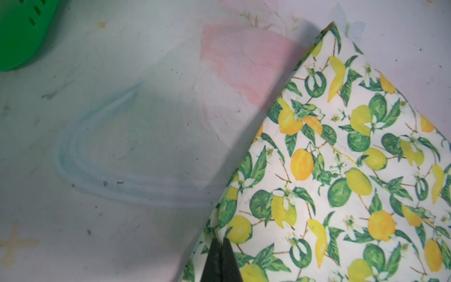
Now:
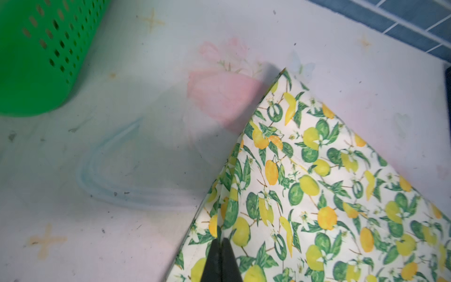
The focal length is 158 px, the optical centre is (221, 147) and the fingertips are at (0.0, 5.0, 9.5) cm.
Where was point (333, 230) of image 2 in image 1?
[389, 242]
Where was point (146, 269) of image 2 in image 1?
out of view
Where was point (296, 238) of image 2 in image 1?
[333, 247]
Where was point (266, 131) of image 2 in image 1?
[300, 110]
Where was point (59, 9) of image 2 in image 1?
out of view
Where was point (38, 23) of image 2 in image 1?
out of view
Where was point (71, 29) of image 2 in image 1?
out of view
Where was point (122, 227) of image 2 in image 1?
[113, 228]
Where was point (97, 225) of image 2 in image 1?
[81, 223]
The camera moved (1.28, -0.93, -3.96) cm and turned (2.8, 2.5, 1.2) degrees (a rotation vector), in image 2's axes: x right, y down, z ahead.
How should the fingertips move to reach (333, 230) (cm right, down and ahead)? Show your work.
In image 1: (389, 242)
Lens distortion: small
With the camera's turn undone = (389, 242) rotated by (-2.8, -2.5, -1.2) degrees = (382, 245)
Disparity in x = 382 - 333 = 49 px
Pixels from centre = 382 - 221 = 161 px
Depth = (focal length × move right - pixels from centre × move ahead) / disparity = (158 × 1.28 - 161 × (-3.96)) / 49 = (202.24 - (-637.56)) / 49 = 839.8 / 49 = 17.1 cm
Right of the camera ≈ 12.2 cm
Down from the camera ≈ 8.4 cm
From the fingertips = (right, down, depth) - fingertips = (12.2, 8.4, 17.1) - (0.0, 5.0, 9.5) = (12.2, 3.4, 7.6) cm
Between the fingers? no
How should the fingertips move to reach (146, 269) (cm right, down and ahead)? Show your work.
In image 1: out of view, so can't triangulate
Depth by eye ≈ 13.5 cm
Right of the camera ≈ -6.4 cm
Down from the camera ≈ 9.7 cm
From the fingertips = (right, down, depth) - fingertips = (-6.4, 9.7, 13.5) - (0.0, 5.0, 9.5) = (-6.4, 4.7, 4.0) cm
Between the fingers? no
